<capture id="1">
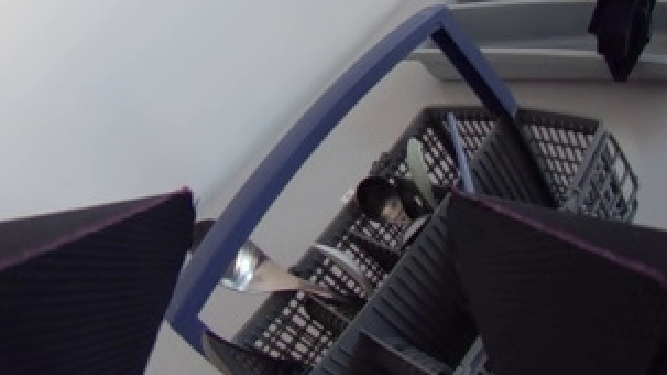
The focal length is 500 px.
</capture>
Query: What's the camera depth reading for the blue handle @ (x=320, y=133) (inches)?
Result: 8.7 inches
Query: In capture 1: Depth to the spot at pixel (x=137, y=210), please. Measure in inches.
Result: 3.2 inches
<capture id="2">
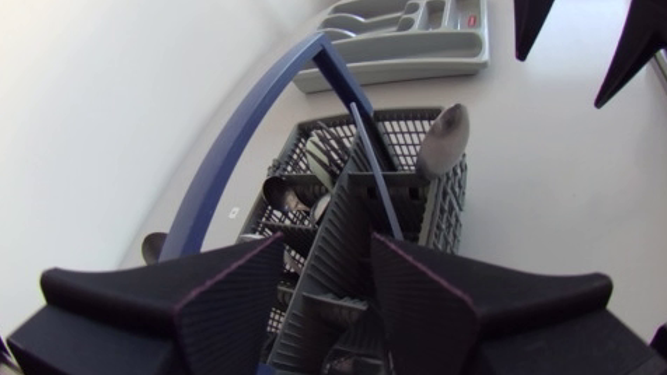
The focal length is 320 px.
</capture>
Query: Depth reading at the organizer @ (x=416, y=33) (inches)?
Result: 17.8 inches
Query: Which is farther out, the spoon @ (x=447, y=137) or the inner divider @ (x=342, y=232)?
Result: the inner divider
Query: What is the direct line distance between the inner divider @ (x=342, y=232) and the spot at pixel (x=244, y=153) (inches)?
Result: 14.6 inches
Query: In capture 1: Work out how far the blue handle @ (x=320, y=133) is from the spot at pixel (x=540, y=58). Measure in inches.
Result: 12.7 inches
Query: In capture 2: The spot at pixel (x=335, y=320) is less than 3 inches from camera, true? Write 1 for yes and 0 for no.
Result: 0
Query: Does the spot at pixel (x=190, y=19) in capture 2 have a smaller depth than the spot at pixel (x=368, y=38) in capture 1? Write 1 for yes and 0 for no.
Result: 1
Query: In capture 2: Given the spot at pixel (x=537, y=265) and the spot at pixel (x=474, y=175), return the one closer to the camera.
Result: the spot at pixel (x=537, y=265)
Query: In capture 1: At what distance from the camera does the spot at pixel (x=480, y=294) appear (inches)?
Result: 3.9 inches
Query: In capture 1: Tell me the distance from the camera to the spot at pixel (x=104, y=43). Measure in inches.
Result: 25.3 inches
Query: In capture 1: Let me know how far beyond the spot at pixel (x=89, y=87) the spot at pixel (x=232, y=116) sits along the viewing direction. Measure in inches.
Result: 4.5 inches
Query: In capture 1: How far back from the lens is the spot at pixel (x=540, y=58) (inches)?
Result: 17.6 inches
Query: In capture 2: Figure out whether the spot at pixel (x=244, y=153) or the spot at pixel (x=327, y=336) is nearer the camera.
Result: the spot at pixel (x=327, y=336)
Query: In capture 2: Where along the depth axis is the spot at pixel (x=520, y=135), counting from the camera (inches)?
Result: 12.4 inches
